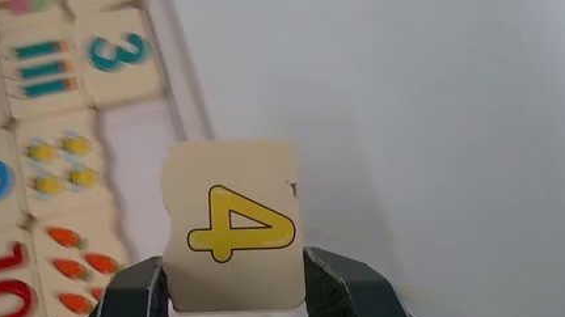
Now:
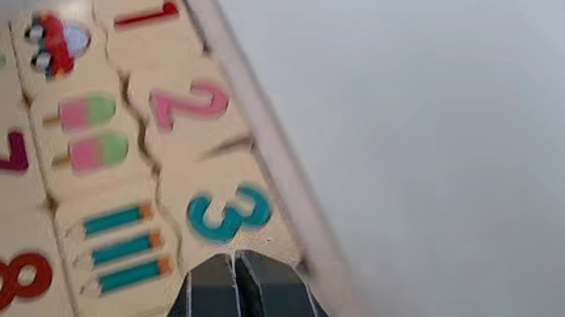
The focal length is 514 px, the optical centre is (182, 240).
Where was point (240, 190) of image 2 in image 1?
[130, 38]
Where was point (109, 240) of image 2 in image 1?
[33, 63]
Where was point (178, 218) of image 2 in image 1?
[84, 52]
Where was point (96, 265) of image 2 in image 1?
[23, 79]
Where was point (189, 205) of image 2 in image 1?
[93, 44]
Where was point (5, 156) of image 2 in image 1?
out of view
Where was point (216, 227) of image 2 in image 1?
[110, 61]
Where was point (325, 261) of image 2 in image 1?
[180, 90]
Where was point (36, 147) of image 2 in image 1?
out of view
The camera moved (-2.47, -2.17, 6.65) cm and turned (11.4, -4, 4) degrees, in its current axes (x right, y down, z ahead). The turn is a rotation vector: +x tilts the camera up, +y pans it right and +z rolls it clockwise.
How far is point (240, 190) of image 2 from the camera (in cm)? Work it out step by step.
Same point in image 1: (130, 38)
Lens distortion: small
Without the rotation = (130, 38) rotated by (-11.4, 4, -4) degrees = (158, 152)
Parallax in x = 158 − 240 = -82 px
Pixels from centre = 158 − 182 = -24 px
Depth = (focal length × move right − pixels from centre × move ahead) ÷ parallax = (514 × (-2.47) − (-24) × 6.65) ÷ (-82) = (-1269.58 − (-159.6)) ÷ (-82) = -1109.98 ÷ (-82) = 13.5 cm
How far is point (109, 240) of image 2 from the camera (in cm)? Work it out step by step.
Same point in image 1: (33, 63)
Lens distortion: small
Without the rotation = (33, 63) rotated by (-11.4, 4, -4) degrees = (69, 182)
Parallax in y = 182 − 240 = -58 px
Pixels from centre = 182 − 240 = -58 px
Depth = (focal length × move down − pixels from centre × move ahead) ÷ parallax = (514 × (-2.17) − (-58) × 6.65) ÷ (-58) = (-1115.38 − (-385.7)) ÷ (-58) = -729.68 ÷ (-58) = 12.6 cm
